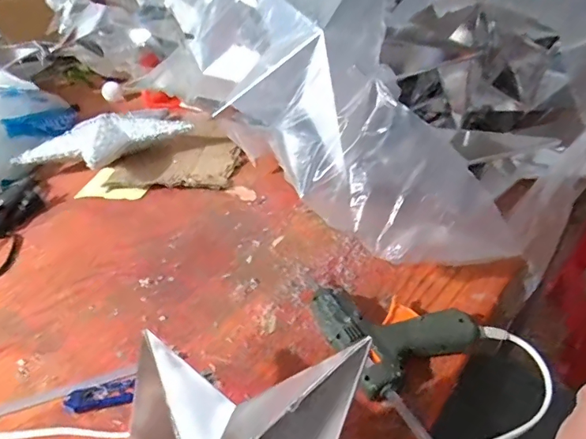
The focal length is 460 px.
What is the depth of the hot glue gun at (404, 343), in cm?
40.5
